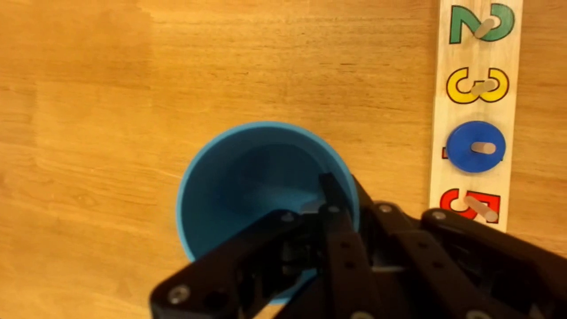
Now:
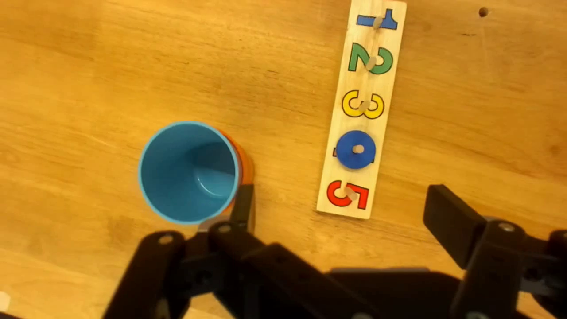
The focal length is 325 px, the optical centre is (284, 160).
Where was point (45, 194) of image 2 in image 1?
[125, 234]
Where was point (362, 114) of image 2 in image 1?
[478, 98]
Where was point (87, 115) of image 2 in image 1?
[152, 148]
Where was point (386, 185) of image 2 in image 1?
[522, 187]
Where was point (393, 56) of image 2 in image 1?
[514, 12]
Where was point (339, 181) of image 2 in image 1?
[456, 190]
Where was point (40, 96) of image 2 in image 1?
[106, 135]
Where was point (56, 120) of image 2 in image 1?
[123, 158]
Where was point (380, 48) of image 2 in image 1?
[493, 6]
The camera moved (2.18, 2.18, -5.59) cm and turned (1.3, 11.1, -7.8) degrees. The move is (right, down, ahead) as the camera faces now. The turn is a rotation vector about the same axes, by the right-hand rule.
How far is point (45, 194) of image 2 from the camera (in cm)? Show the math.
In image 1: (125, 234)
Lens distortion: small
Corrected for the turn = (125, 234) rotated by (-1.3, -11.1, 7.8) degrees = (26, 222)
Disparity in y = 222 - 194 = 28 px
Pixels from centre = 222 - 160 = 62 px
Depth = (focal length * move down - pixels from centre * move ahead) / disparity = (325 * 2.18 - 62 * (-5.59)) / 28 = (708.5 - (-346.58)) / 28 = 1055.08 / 28 = 37.7 cm
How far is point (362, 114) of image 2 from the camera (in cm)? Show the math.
In image 1: (478, 98)
Lens distortion: small
Corrected for the turn = (478, 98) rotated by (-1.3, -11.1, 7.8) degrees = (406, 131)
Disparity in x = 406 - 362 = 44 px
Pixels from centre = 406 - 284 = 122 px
Depth = (focal length * move right - pixels from centre * move ahead) / disparity = (325 * 2.18 - 122 * (-5.59)) / 44 = (708.5 - (-681.98)) / 44 = 1390.48 / 44 = 31.6 cm
